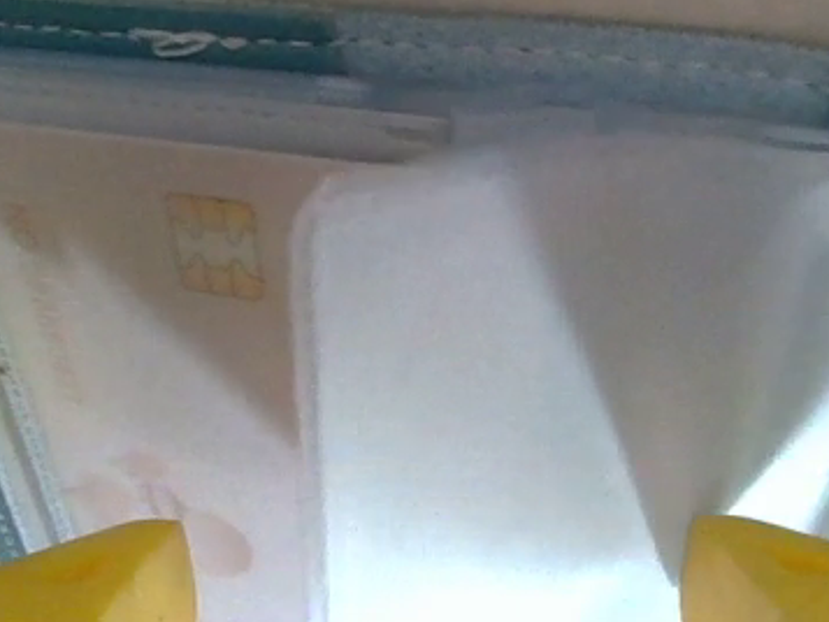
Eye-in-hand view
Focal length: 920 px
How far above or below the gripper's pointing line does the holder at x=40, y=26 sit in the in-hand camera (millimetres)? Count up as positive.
+51
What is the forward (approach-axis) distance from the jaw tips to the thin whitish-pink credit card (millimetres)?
13
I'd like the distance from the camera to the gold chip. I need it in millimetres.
87
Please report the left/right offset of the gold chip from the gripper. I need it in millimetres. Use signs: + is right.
-21
